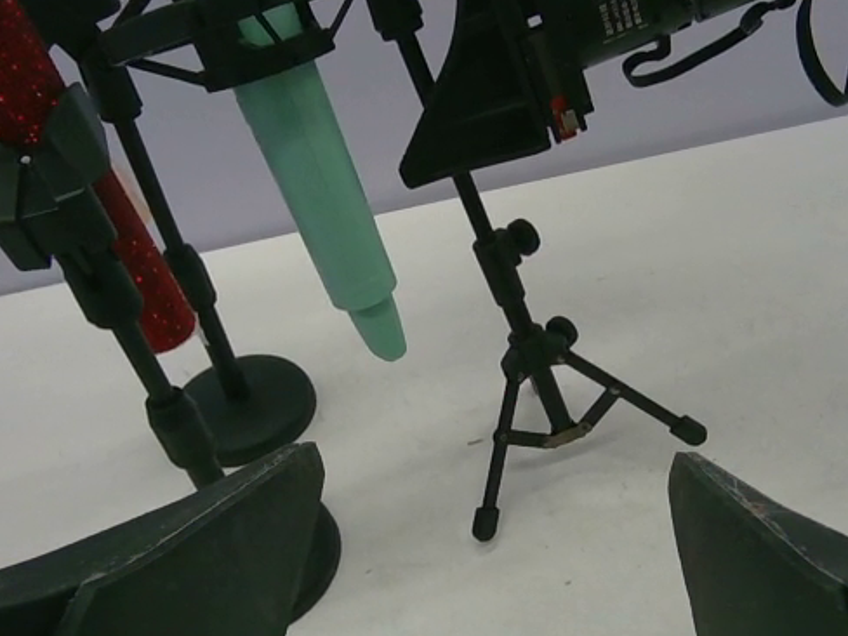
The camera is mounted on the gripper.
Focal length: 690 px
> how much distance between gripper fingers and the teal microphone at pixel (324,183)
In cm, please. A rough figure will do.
18cm in a straight line.
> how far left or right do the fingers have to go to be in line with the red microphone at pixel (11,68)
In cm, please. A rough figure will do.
Roughly 18cm to the left.
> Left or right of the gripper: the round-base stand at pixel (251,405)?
Easy: left.
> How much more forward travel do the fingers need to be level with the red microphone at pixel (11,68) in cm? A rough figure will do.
The red microphone at pixel (11,68) is 16cm ahead.
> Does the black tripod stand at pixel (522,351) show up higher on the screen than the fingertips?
Yes.
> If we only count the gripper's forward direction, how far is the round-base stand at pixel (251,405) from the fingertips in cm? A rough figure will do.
23cm more.
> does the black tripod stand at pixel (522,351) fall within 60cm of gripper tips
Yes
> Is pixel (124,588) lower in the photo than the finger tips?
Yes.
